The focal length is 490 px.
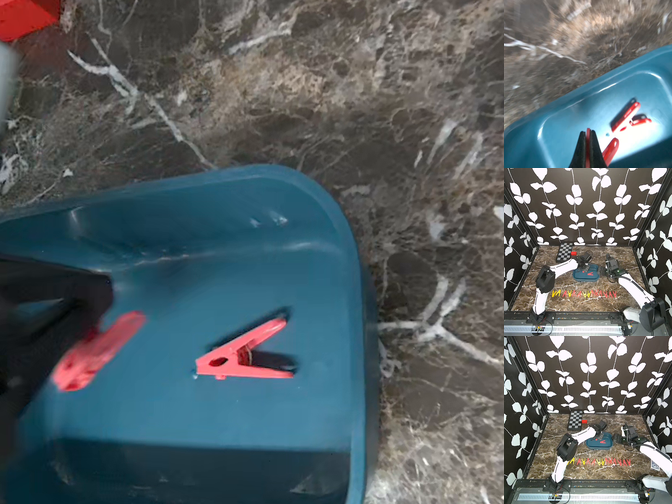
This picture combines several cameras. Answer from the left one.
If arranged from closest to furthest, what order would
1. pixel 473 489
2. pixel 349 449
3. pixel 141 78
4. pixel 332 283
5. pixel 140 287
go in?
pixel 473 489 → pixel 349 449 → pixel 332 283 → pixel 140 287 → pixel 141 78

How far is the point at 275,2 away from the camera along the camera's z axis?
312 millimetres

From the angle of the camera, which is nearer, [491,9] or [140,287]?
[491,9]

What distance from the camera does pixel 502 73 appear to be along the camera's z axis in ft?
0.77

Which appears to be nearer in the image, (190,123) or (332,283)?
(332,283)

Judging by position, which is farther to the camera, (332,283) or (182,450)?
(182,450)

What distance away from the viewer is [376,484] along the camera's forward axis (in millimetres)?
225

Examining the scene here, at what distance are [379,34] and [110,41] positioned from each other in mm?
197

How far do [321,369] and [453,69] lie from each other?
0.16 meters

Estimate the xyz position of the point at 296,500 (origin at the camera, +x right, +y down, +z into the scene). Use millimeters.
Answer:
(23, 120, 239)

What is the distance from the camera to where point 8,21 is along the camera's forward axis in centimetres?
40.9

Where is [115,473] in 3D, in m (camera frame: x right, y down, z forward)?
(-0.082, 0.127, 0.300)

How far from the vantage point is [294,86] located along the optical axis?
29.4 cm

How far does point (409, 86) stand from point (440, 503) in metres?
0.20

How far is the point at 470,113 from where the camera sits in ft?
0.79

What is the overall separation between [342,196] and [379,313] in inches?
2.51

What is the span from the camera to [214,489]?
26.4 centimetres

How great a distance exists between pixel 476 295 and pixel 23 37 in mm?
386

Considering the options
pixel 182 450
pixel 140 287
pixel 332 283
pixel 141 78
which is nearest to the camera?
pixel 332 283

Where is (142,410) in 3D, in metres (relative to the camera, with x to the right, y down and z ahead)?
(-0.065, 0.091, 0.299)

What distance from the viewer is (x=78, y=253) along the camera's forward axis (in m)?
0.32

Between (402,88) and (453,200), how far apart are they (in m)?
0.07

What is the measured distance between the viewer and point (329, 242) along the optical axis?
10.12 inches
